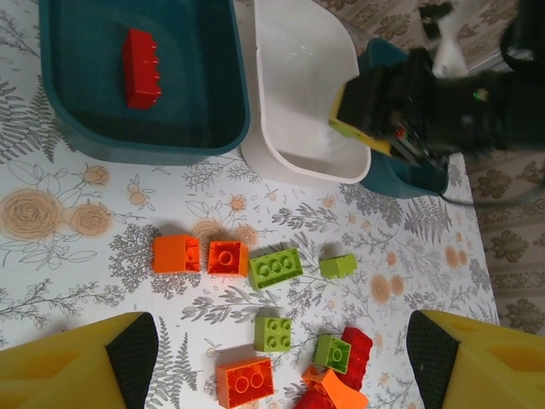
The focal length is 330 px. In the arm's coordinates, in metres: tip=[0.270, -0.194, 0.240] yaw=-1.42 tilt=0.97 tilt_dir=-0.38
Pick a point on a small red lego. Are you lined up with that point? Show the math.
Small red lego: at (142, 91)
Spot straight below the gripper: (114, 325)
Error right in the picture ≈ -0.013 m (measured parallel to the ground, though from here the point appears right of the landing spot)
Error up in the picture ≈ 0.195 m
Picture right, in the arm's axes = (cos(yaw), sin(yaw)) = (cos(-1.42), sin(-1.42)) = (0.150, -0.989)
Picture up, in the arm's axes = (-sin(yaw), cos(yaw)) = (0.989, 0.150)
Move = error right × picture right + error up × picture up = -0.013 × (0.150, -0.989) + 0.195 × (0.989, 0.150) = (0.191, 0.042) m
Target = tip + move = (0.270, -0.194) + (0.191, 0.042) = (0.461, -0.152) m
Length of the move = √(0.191² + 0.042²) = 0.196 m
Lined up (within 0.02 m)? 0.196 ≥ 0.02, so no
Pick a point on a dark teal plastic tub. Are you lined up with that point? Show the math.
Dark teal plastic tub: at (197, 121)
Spot straight below the gripper: (114, 325)
Error right in the picture ≈ 0.051 m
Error up in the picture ≈ 0.204 m
Picture right, in the arm's axes = (cos(yaw), sin(yaw)) = (cos(-1.42), sin(-1.42)) = (0.150, -0.989)
Picture up, in the arm's axes = (-sin(yaw), cos(yaw)) = (0.989, 0.150)
Move = error right × picture right + error up × picture up = 0.051 × (0.150, -0.989) + 0.204 × (0.989, 0.150) = (0.209, -0.020) m
Target = tip + move = (0.270, -0.194) + (0.209, -0.020) = (0.479, -0.214) m
Length of the move = √(0.209² + (-0.020)²) = 0.210 m
Lined up (within 0.02 m)? 0.210 ≥ 0.02, so no
